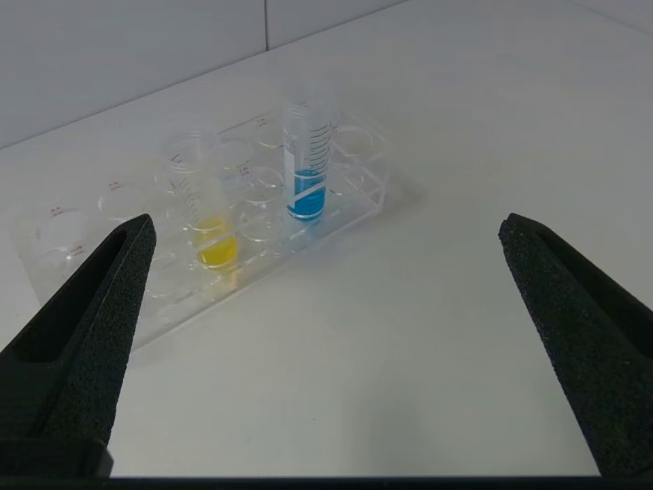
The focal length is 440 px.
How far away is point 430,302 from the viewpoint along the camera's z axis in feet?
1.047

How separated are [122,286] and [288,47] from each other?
1.591 ft

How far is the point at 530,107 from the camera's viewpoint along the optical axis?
1.545 ft

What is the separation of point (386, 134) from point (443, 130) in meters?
0.059

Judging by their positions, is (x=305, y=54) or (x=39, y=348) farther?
(x=305, y=54)

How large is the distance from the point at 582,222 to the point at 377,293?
7.51 inches

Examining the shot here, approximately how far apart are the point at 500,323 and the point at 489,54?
0.360m

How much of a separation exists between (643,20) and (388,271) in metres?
0.502

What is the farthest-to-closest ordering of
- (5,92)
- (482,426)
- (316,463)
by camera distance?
1. (5,92)
2. (482,426)
3. (316,463)

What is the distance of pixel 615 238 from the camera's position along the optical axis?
1.208ft

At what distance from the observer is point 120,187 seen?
364 millimetres

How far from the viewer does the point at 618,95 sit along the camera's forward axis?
0.493 metres

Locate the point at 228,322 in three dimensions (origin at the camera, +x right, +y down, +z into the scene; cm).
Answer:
(-6.7, 5.3, 29.7)

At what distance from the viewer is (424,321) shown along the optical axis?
310mm

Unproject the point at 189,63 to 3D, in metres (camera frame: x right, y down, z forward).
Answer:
(-0.145, -0.191, 0.450)

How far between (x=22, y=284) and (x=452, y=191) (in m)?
0.349

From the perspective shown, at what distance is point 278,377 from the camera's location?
0.277 m

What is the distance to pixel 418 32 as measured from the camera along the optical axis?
0.554 meters

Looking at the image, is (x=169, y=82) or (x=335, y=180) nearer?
(x=335, y=180)

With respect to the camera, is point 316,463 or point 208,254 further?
point 208,254

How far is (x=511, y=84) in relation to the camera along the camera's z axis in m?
0.496

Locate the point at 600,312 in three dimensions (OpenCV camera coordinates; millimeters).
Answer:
(52, 13, 87)

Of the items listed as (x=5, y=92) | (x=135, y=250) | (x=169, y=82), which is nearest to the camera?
(x=135, y=250)
